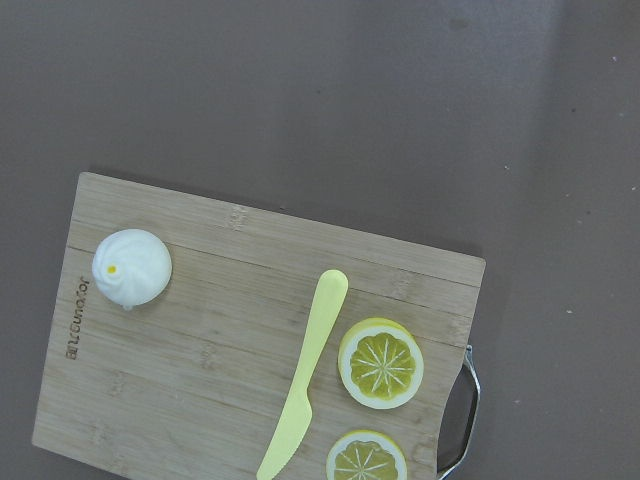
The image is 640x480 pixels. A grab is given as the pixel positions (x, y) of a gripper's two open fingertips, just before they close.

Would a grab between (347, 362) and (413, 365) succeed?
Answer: No

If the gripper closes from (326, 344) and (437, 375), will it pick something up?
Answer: Yes

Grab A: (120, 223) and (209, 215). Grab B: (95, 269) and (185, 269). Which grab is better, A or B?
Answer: B

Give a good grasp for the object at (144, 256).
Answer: [[134, 215], [144, 317]]

